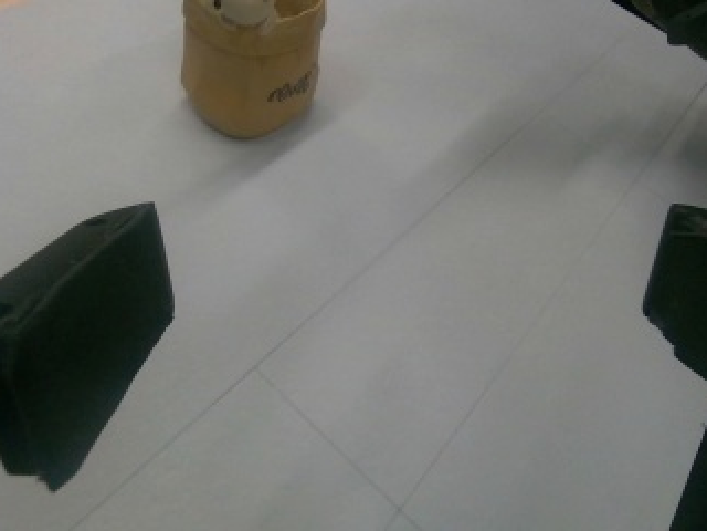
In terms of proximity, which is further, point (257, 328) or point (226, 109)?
point (226, 109)

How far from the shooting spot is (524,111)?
0.376 meters

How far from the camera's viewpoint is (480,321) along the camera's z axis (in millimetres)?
268

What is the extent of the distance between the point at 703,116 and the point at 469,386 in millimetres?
382

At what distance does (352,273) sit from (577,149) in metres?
0.221

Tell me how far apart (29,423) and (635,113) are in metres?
0.475

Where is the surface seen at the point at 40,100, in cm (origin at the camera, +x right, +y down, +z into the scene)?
(-18.7, -9.9, 29.3)

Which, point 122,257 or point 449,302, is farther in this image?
point 449,302

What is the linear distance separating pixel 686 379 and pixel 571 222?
119 mm

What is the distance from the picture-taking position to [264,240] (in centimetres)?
27.1

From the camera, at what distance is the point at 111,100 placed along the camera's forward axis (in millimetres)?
303

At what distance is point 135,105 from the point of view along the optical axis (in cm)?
30.6

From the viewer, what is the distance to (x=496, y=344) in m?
0.262

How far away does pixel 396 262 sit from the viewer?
10.97 inches

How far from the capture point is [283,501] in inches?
8.05

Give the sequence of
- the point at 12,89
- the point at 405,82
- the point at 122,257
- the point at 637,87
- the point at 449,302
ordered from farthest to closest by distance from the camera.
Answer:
the point at 637,87 → the point at 405,82 → the point at 12,89 → the point at 449,302 → the point at 122,257

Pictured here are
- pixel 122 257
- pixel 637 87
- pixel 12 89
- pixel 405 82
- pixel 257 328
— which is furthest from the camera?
pixel 637 87

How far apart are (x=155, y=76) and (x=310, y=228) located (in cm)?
15.4

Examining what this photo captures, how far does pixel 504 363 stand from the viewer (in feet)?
0.843

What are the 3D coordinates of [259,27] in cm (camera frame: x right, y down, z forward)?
(-4.7, -12.0, 24.2)

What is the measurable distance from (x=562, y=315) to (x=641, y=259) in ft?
0.287

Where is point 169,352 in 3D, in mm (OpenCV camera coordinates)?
(-86, 41, 229)

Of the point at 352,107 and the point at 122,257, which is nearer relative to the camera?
the point at 122,257
